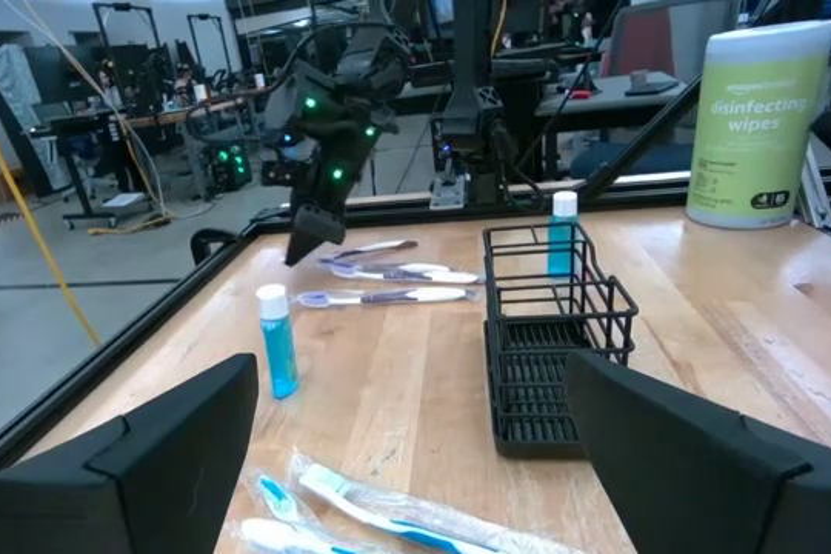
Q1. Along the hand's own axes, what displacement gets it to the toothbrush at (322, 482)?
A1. Shift 36 millimetres left, 171 millimetres down and 155 millimetres forward.

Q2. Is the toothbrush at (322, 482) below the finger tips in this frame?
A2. Yep.

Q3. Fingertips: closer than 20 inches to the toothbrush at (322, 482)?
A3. Yep

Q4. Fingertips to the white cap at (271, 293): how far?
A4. 290 millimetres away.

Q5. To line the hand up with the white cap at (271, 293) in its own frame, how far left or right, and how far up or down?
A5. In gripper coordinates, pointing the fingers straight at the white cap at (271, 293) calls for a shift of 82 millimetres left and 85 millimetres down.

